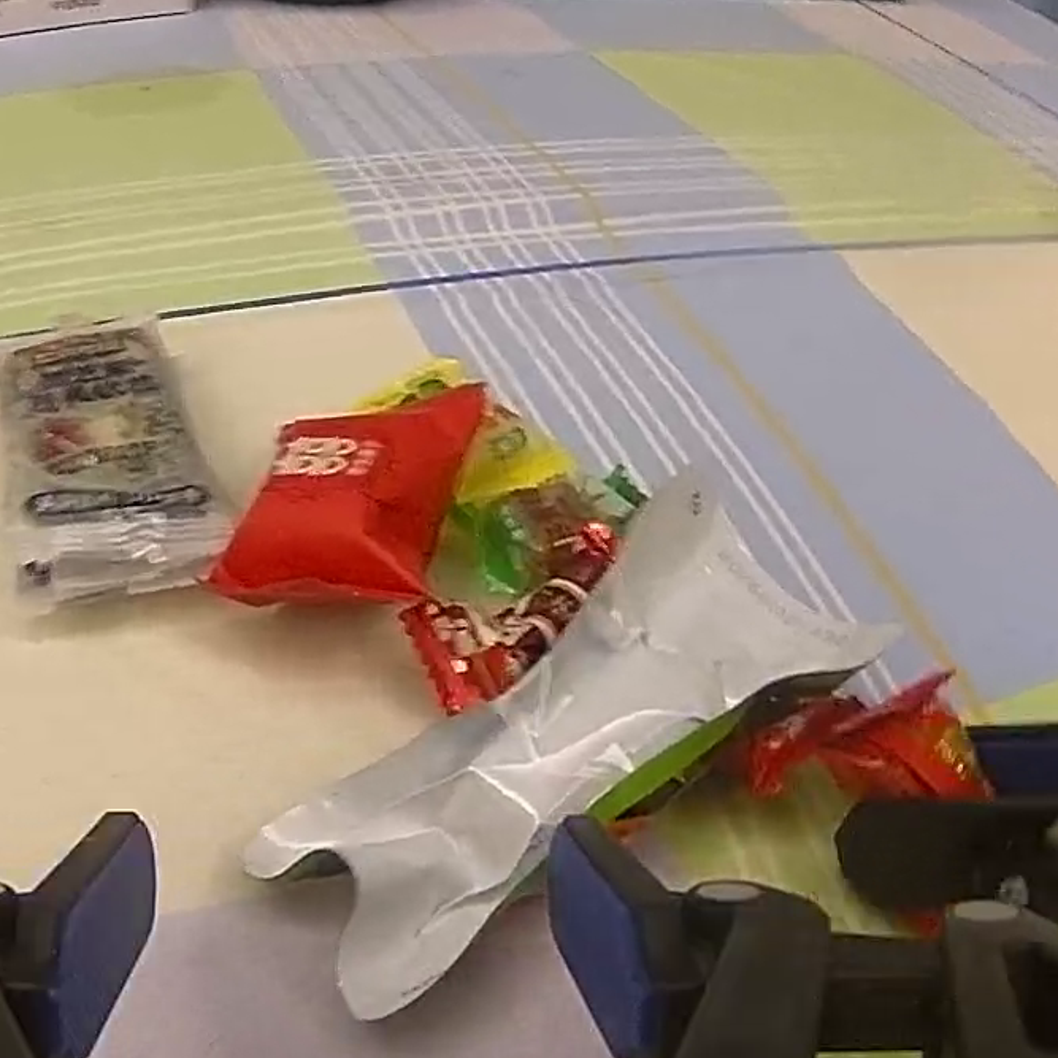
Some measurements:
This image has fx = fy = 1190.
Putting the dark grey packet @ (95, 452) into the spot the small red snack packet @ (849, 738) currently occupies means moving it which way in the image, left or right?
Right.
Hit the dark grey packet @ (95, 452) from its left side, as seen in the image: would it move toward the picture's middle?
Yes.
